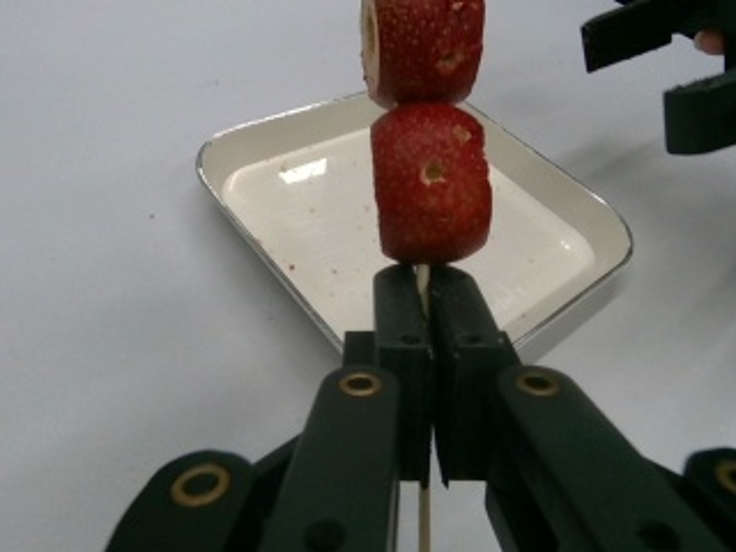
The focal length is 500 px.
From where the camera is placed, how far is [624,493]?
50mm

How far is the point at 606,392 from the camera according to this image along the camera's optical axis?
18.4cm

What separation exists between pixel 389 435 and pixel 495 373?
2.2cm

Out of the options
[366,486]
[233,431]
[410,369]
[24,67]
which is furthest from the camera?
[24,67]

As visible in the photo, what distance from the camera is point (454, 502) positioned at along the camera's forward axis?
0.147 metres

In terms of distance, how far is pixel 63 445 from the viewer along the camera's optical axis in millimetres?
142

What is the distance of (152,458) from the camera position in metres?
0.143

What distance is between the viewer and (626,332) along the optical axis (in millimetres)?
205

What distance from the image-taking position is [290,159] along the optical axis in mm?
239

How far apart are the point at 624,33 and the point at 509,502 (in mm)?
248

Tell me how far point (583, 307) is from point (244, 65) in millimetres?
230

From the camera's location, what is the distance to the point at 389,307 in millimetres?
84

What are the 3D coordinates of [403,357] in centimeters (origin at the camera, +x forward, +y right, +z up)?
(7.7, 0.5, -1.3)

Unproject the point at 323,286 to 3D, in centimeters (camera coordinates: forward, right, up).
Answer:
(19.2, -1.7, -0.4)

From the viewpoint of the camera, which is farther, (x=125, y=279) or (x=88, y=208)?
(x=88, y=208)

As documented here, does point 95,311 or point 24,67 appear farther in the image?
point 24,67

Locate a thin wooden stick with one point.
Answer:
(422, 286)

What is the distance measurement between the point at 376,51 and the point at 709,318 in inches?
8.05
